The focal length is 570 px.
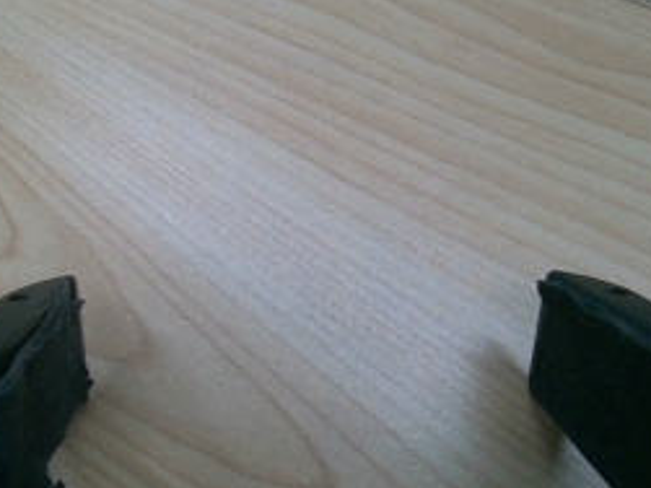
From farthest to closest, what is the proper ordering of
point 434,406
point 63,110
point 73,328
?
1. point 63,110
2. point 434,406
3. point 73,328

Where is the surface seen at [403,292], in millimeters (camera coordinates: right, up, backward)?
(15, -10, -114)

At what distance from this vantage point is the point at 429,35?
0.502ft

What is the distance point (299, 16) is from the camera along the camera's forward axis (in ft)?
0.502

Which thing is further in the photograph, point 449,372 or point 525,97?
point 525,97

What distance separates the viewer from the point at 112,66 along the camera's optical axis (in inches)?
5.44

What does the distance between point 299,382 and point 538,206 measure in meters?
0.065

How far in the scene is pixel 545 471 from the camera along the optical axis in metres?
0.100

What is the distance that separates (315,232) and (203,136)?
0.117 ft

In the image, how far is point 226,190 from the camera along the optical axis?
122 millimetres

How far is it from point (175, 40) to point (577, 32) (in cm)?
10.6

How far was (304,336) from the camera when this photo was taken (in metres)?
0.107

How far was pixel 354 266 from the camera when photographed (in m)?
0.116

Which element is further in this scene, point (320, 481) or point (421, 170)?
point (421, 170)

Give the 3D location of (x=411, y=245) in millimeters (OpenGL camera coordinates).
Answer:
(17, 0, -120)

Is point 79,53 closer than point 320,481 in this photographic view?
No

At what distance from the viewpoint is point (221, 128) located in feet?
0.429

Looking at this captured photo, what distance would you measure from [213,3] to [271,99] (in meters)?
0.039

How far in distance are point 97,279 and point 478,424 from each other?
0.077 metres

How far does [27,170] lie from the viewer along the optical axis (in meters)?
0.120

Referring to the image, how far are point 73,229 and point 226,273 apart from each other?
1.34 inches

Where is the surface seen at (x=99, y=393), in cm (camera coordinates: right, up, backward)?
(-4.1, -2.7, -9.7)

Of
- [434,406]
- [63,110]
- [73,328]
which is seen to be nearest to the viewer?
[73,328]
